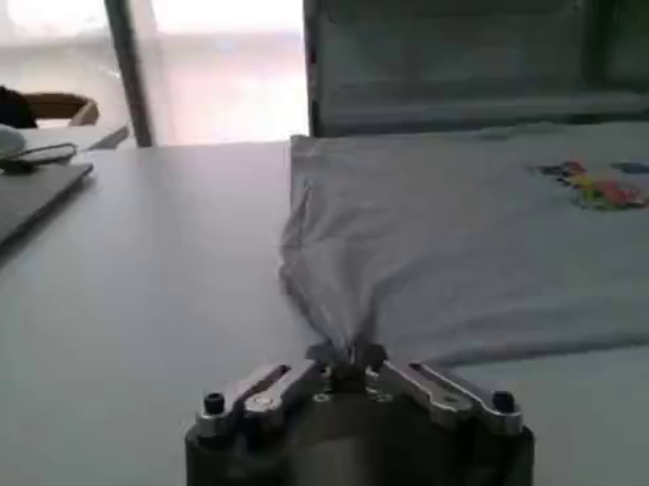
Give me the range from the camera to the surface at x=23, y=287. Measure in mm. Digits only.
299

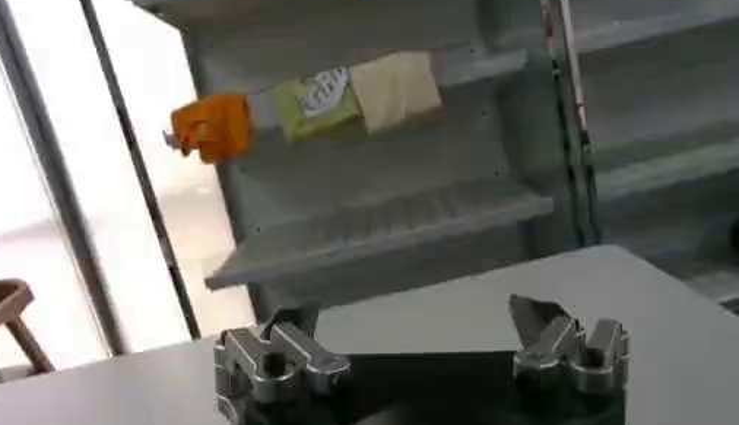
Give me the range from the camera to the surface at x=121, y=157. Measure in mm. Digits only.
1834

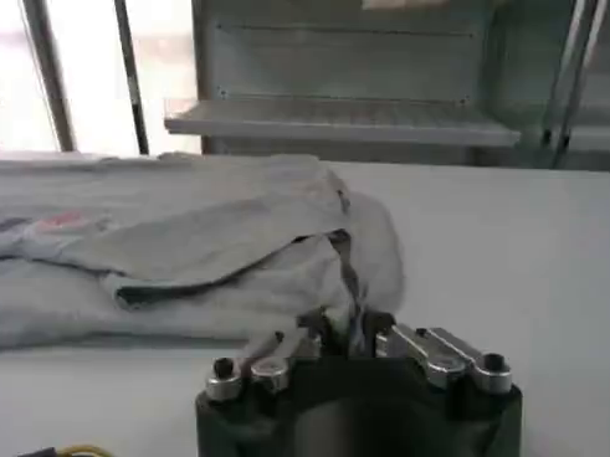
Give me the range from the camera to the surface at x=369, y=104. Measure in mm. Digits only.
1261

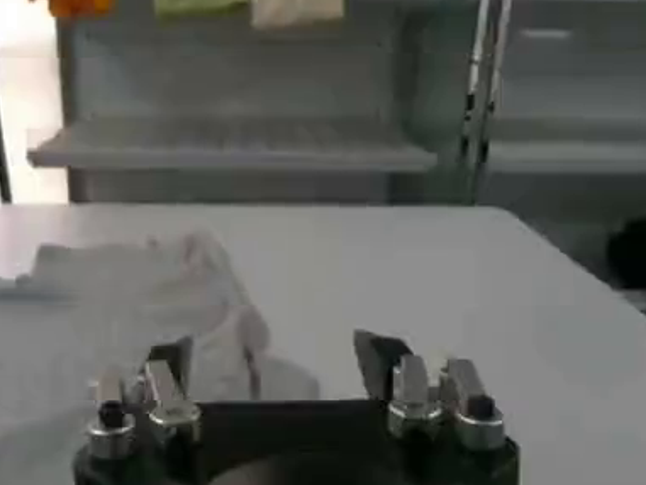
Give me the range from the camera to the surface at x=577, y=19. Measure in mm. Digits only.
1582

